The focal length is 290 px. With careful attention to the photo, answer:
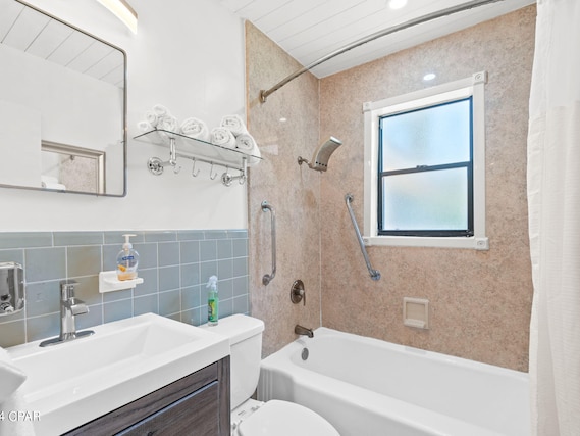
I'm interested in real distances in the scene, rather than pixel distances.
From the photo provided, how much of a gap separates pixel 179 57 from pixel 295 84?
3.28ft

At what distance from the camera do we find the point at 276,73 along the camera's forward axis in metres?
2.04

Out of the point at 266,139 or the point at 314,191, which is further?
the point at 314,191

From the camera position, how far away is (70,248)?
41.3 inches

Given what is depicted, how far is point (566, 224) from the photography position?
0.75m

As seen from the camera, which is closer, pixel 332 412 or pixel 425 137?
pixel 332 412

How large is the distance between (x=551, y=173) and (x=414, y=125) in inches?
59.7

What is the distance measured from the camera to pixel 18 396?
0.47 m

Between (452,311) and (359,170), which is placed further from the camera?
(359,170)

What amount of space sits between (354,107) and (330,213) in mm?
873

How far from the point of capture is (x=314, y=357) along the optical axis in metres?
2.12

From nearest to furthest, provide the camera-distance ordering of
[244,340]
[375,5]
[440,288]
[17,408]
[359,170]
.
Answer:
1. [17,408]
2. [244,340]
3. [375,5]
4. [440,288]
5. [359,170]

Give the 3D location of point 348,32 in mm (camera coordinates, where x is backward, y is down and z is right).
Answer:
(-1889, -1211, 381)

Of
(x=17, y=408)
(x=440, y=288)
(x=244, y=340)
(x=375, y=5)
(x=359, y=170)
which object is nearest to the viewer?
(x=17, y=408)

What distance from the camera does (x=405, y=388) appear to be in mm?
1905

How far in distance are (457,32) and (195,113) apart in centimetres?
176

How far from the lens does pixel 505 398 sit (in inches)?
63.8

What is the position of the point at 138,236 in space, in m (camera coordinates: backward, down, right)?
(-1.24, 0.08, -0.64)

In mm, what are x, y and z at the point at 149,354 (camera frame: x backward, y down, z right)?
(-1100, 515, -529)

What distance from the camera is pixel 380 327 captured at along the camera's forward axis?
2.17 meters

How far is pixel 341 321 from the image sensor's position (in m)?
2.36

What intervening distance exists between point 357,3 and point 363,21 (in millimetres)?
169

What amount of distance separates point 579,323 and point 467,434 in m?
0.72
